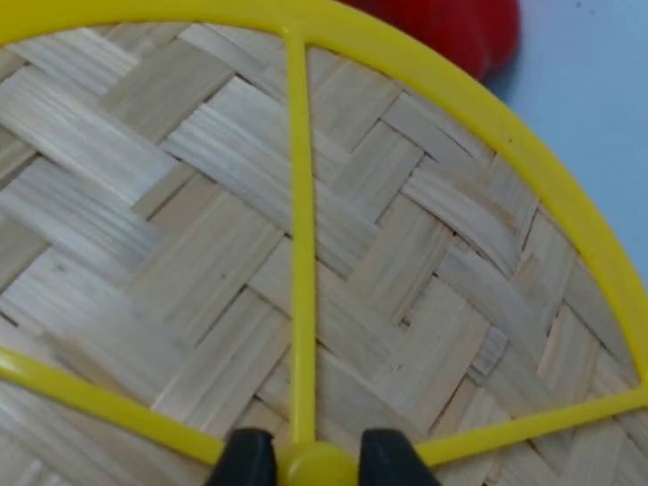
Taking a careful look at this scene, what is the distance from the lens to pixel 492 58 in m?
0.33

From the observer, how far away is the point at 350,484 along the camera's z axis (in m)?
0.11

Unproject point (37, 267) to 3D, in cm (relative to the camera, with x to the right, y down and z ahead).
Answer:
(-4.5, 0.4, 12.6)

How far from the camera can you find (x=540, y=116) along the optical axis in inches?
13.01

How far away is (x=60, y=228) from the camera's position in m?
0.13

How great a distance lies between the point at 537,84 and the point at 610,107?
34 millimetres

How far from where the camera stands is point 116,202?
131 millimetres

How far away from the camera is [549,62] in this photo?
1.054 ft

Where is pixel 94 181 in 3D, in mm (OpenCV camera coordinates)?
(-37, -10, 131)

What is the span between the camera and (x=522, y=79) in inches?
13.14

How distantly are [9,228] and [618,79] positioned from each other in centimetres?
23.9

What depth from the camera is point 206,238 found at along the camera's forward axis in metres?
0.14

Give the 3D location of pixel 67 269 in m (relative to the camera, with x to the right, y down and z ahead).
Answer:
(-0.041, 0.004, 0.127)

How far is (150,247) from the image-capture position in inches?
5.21

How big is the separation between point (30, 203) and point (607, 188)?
0.789 ft
